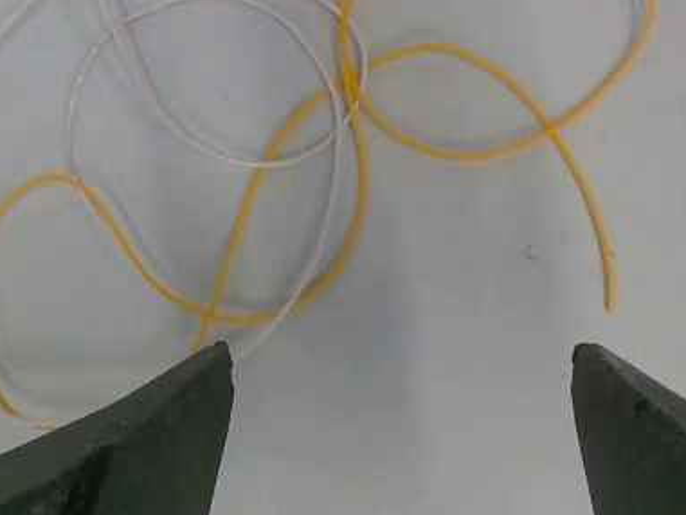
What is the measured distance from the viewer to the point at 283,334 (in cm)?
24.2

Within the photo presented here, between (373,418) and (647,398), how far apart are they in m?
0.14

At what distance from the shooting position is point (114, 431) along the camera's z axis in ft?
0.33

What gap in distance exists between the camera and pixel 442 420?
0.24 m

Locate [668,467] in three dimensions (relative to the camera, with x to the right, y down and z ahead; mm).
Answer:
(45, 29, 92)

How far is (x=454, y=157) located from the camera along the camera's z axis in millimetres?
236

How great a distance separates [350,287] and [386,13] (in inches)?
3.67

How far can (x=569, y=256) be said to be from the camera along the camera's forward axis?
234mm

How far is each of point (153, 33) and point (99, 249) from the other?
0.07m

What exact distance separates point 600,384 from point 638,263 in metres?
0.12

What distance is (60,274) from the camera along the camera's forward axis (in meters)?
0.25

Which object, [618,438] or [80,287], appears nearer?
[618,438]

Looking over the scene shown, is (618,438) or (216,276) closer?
(618,438)

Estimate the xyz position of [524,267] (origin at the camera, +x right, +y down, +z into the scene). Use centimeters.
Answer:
(6.2, 0.3, 23.5)

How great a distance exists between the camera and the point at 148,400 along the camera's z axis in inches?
4.53

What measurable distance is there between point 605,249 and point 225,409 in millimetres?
145

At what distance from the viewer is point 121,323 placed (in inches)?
9.71

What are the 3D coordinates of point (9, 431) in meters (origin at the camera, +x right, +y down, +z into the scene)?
(-0.114, 0.060, 0.250)

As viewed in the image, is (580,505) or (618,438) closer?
(618,438)

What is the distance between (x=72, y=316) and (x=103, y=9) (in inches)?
4.08

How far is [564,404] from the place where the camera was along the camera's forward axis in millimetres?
234
